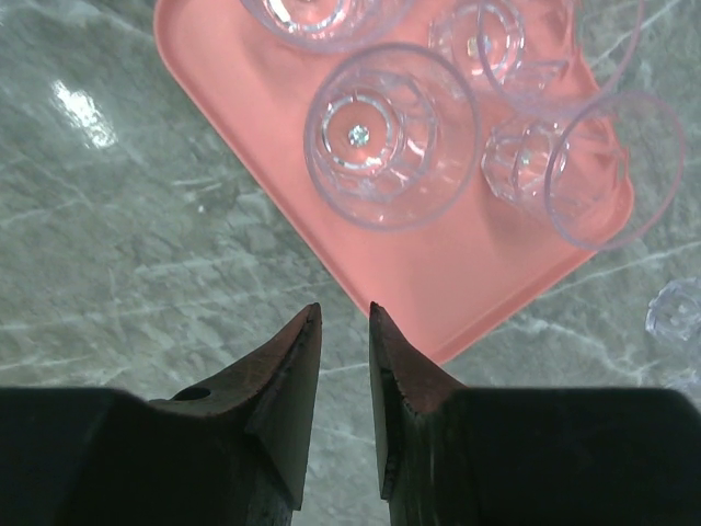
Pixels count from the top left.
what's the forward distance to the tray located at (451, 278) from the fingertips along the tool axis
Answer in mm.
Approximately 120 mm.

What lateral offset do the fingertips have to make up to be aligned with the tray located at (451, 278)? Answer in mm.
75 mm right.

